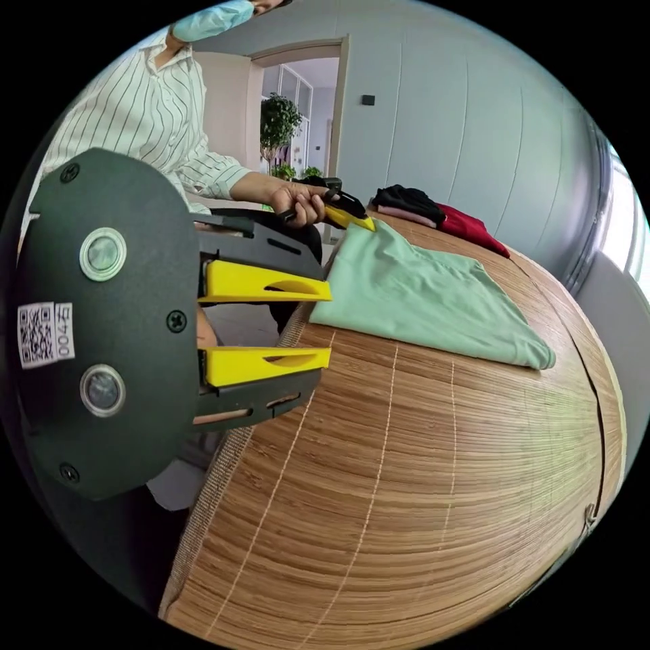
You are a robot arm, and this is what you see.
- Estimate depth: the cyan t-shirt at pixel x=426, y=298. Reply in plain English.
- 28.0 centimeters.
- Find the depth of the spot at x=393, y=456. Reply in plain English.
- That's 13.4 centimeters.
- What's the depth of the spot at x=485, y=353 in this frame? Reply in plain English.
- 20.3 centimeters.
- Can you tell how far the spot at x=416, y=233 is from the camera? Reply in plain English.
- Around 58.8 centimeters.
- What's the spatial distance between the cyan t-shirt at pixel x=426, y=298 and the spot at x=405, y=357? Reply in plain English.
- Just about 13.3 centimeters.
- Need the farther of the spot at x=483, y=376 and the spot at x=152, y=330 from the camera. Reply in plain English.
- the spot at x=483, y=376
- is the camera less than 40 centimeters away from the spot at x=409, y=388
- yes
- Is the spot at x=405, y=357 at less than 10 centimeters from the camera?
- no
